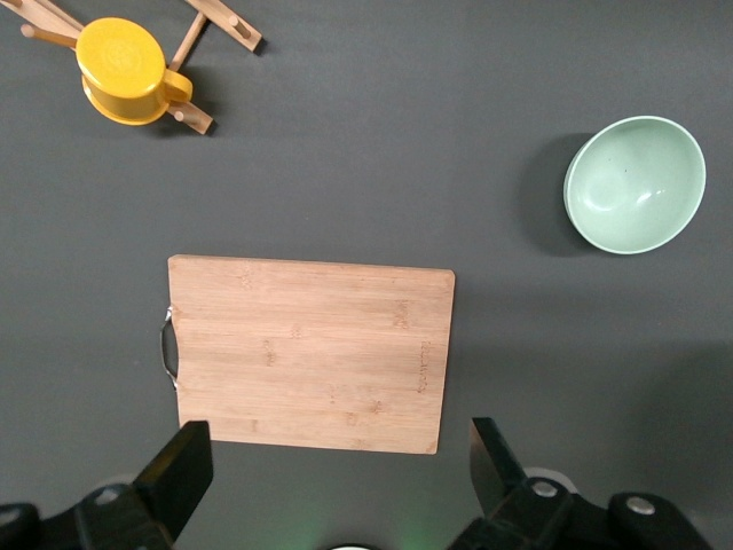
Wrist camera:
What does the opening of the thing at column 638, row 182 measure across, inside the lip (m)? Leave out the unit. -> 0.124
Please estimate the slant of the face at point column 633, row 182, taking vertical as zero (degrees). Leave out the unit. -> 72
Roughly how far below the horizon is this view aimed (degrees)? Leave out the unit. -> 76
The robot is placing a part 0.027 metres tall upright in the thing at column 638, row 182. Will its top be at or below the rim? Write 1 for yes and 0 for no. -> 1
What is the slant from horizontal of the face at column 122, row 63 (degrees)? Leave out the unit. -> 27
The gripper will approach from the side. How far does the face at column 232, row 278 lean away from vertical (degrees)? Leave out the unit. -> 90
